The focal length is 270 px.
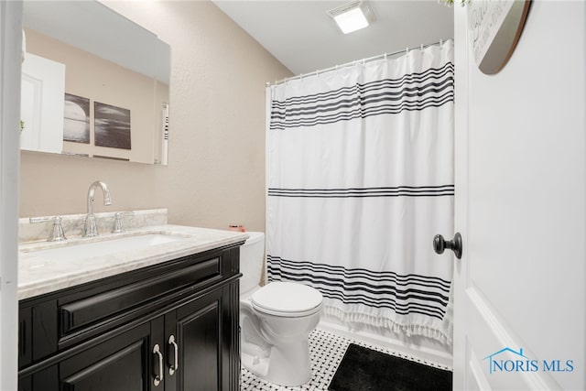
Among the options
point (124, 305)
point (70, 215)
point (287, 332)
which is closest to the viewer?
point (124, 305)

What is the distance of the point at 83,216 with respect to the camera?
1144mm

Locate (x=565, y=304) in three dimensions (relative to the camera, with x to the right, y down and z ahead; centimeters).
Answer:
(34, 13, 33)

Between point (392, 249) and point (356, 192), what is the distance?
18.4 inches

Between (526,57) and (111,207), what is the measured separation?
4.97 feet

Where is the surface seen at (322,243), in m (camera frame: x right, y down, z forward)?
(0.24, 0.38, 2.12)

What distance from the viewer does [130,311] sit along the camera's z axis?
0.77m

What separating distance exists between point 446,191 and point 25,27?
216 centimetres

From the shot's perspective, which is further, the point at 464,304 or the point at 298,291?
the point at 298,291

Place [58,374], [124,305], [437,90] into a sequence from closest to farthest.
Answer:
[58,374], [124,305], [437,90]

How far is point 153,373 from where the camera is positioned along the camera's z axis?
2.72 ft

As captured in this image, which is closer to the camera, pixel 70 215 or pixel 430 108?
pixel 70 215

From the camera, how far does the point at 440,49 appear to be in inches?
68.2

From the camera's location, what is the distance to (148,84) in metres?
1.41

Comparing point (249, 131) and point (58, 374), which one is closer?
point (58, 374)

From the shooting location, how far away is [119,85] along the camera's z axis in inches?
50.6

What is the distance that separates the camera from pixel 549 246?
363 millimetres

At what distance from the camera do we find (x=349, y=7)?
69.6 inches

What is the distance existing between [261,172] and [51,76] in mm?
1496

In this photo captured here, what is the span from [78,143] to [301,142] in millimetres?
1483

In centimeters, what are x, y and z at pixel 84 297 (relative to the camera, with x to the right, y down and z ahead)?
(-52, 25, 67)

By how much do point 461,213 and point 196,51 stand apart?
1720 mm

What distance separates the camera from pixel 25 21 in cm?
99
